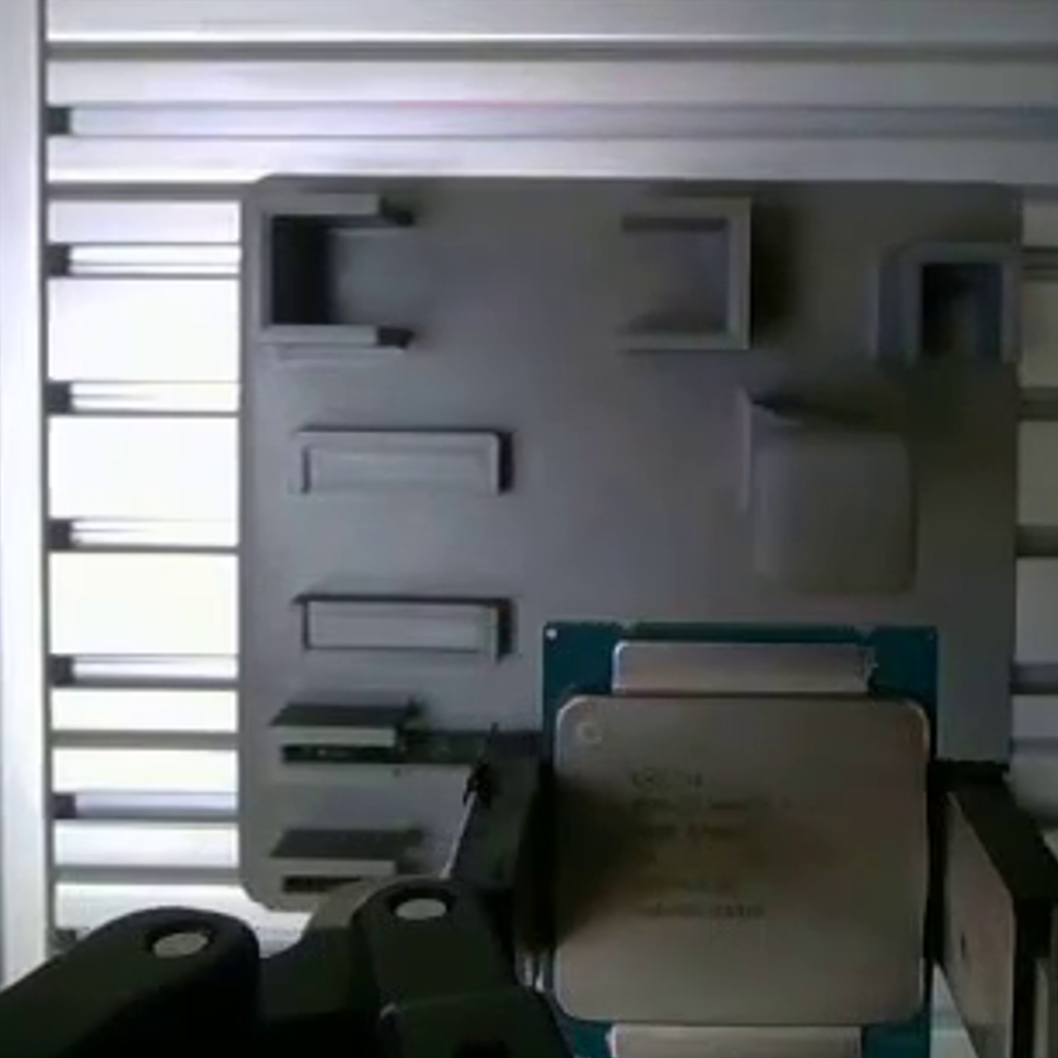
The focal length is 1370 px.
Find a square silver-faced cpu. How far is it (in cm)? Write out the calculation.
Position in the image: (741, 862)
Edge pixels: (558, 866), (928, 866)
Size in pixels = 928 - 558 = 370 px
Physical size ≈ 4.2 cm
Depth = focal length · physical size / size in pixels = 1370 · 4.2 / 370 = 15.6 cm
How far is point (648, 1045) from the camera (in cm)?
15.7
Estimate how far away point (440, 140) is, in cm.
38.6
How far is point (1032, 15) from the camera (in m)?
0.381
